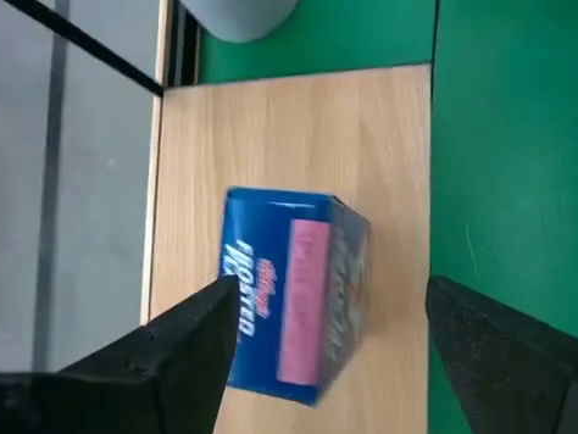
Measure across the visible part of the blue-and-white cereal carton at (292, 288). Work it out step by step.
Physical span ≈ 6.9 cm
Endpoints: (289, 397), (296, 191)
Apparent span = √((296 - 289)² + (397 - 191)²) = 206 px
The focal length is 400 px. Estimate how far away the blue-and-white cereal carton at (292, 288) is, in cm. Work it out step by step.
Depth = focal length × physical span / apparent span = 400 × 6.9 / 206 = 13.4 cm
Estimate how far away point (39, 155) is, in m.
1.479
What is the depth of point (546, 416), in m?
0.062
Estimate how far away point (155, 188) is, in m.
0.297
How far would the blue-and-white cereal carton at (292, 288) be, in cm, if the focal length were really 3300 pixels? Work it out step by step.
Depth = focal length × physical span / apparent span = 3300 × 6.9 / 206 = 110.5 cm
